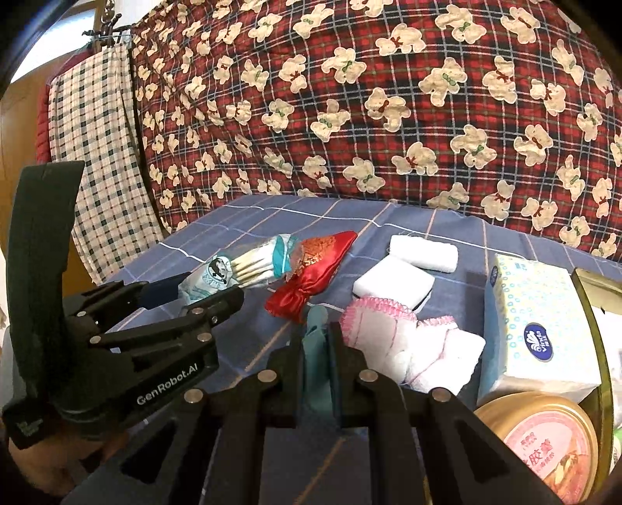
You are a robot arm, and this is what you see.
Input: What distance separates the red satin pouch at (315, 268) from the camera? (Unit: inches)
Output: Roughly 8.8 inches from the viewpoint.
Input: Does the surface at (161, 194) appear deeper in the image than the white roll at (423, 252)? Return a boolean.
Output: True
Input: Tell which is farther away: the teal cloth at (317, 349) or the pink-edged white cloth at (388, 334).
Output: The pink-edged white cloth, it's more distant.
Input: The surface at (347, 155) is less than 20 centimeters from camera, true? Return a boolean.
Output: False
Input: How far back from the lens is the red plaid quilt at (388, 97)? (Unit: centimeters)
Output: Roughly 28.3 centimeters from the viewpoint.
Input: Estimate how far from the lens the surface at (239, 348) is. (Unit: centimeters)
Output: 19.0 centimeters.
